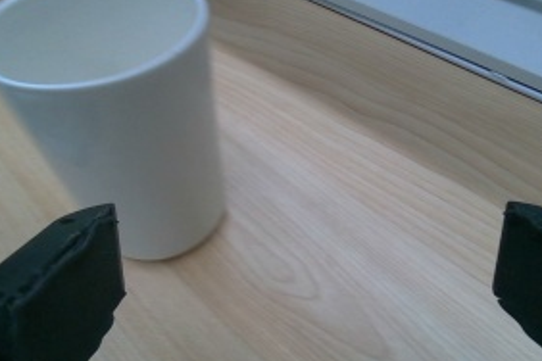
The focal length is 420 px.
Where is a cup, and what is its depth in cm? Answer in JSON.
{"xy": [89, 47], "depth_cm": 16.7}
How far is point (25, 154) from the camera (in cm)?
23.7
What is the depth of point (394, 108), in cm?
25.7
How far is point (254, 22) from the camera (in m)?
0.321
